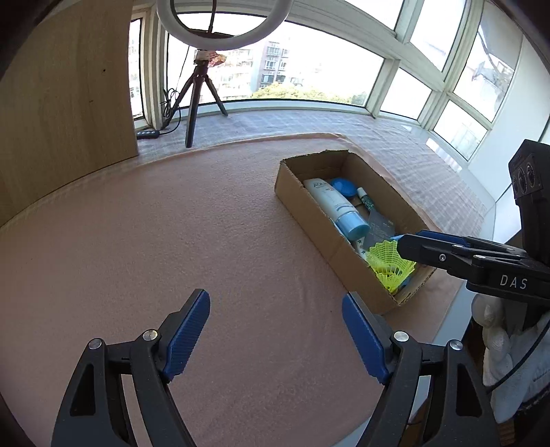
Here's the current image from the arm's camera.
* **range to the box at column 309, row 213:** 10.9 in.
* **range offset the spot at pixel column 253, row 154 behind the pink cloth at column 172, row 241:** 5.7 in.
* **the spot at pixel column 388, row 232 range from camera:** 11.7 in.
* **the spot at pixel column 325, row 296 z distance from camera:** 10.2 in.
* **camera-to-spot at pixel column 303, row 376 distance:** 7.7 in.
* **range to the spot at pixel column 146, row 176:** 12.8 in.
